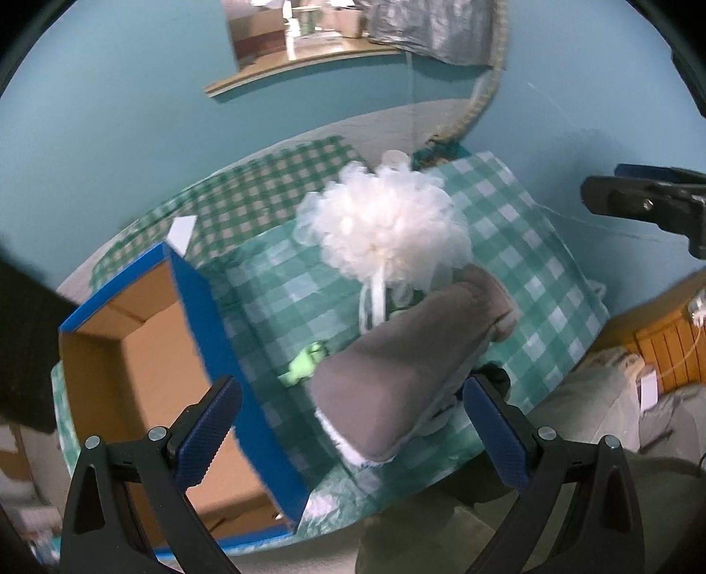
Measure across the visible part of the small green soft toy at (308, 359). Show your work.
True size ≈ 6.5 cm
Opposite edges: (285, 386), (323, 344)
Apparent size = √((323 − 285)² + (386 − 344)²) = 57 px
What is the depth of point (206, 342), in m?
0.238
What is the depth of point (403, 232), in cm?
25.3
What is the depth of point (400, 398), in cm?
21.7
